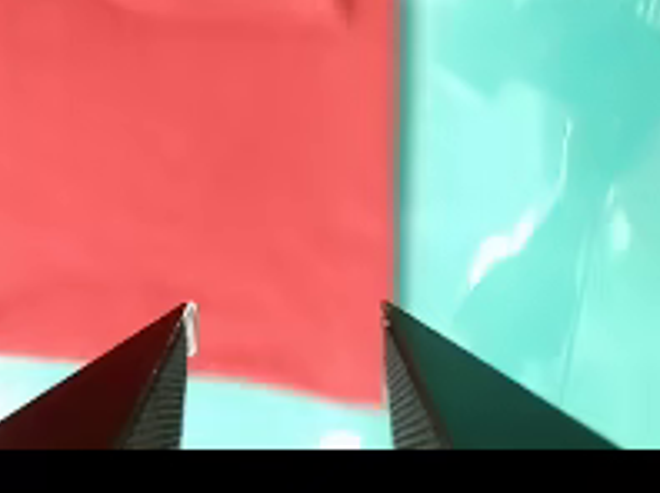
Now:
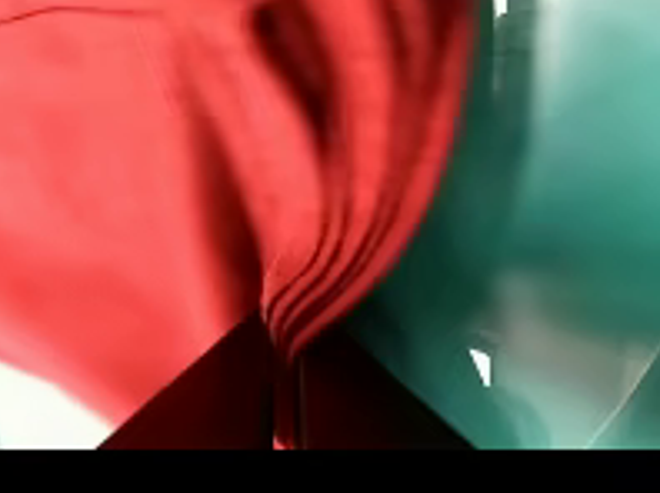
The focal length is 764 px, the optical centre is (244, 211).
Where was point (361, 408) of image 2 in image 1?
on the gripper
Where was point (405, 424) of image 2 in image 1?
on the gripper
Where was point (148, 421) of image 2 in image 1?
on the gripper
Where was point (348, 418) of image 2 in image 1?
on the gripper
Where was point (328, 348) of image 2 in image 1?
on the gripper
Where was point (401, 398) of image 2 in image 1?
on the gripper
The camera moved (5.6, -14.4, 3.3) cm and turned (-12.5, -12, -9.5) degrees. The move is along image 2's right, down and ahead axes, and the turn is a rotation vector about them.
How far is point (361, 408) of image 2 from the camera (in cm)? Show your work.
Same point in image 1: it moves with the camera, so can't triangulate
Estimated depth: about 11.5 cm
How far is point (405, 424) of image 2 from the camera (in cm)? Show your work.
Same point in image 1: it moves with the camera, so can't triangulate
Estimated depth: about 11.0 cm
